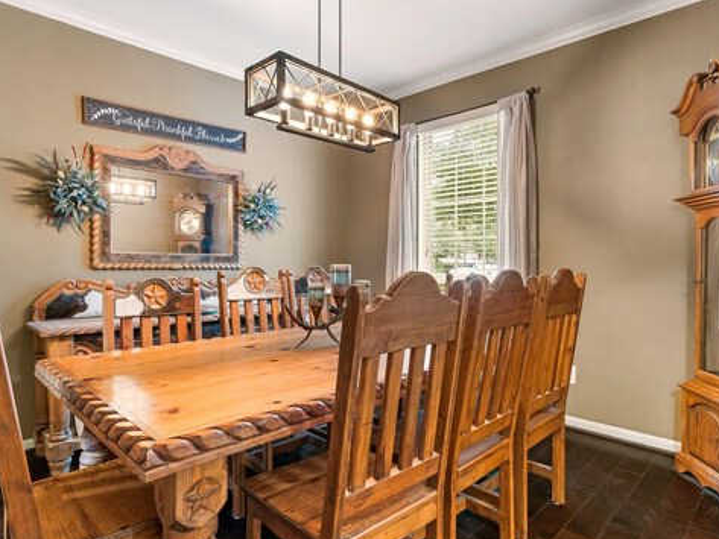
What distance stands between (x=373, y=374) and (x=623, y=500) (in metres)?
1.92

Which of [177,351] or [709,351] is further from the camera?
[709,351]

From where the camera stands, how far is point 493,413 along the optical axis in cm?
163

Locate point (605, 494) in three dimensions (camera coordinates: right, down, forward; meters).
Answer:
(1.27, 1.16, 2.23)

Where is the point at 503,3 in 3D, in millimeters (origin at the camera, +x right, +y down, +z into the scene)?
(946, -1741, 2773)

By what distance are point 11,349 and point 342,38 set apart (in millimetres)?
3075

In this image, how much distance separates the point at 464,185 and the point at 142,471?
11.2 feet

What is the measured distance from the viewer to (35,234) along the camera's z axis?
278 centimetres

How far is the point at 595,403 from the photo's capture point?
3037 mm

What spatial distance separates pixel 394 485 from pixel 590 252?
2.50m

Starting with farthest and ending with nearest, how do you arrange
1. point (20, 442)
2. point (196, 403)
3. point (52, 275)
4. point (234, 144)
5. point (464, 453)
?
1. point (234, 144)
2. point (52, 275)
3. point (464, 453)
4. point (196, 403)
5. point (20, 442)

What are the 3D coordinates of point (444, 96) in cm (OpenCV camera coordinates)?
(78, -158, 389)

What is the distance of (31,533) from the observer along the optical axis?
1.01m

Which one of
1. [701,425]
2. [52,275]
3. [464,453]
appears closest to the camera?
[464,453]

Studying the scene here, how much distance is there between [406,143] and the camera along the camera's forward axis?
405 cm

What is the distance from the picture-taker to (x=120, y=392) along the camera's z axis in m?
1.35

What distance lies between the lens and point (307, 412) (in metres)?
1.27

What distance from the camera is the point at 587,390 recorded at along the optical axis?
3075mm

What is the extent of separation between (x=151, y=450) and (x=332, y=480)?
1.40ft

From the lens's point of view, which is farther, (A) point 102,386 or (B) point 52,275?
(B) point 52,275

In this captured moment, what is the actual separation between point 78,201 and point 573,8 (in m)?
3.52

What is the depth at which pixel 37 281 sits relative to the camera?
2783 mm
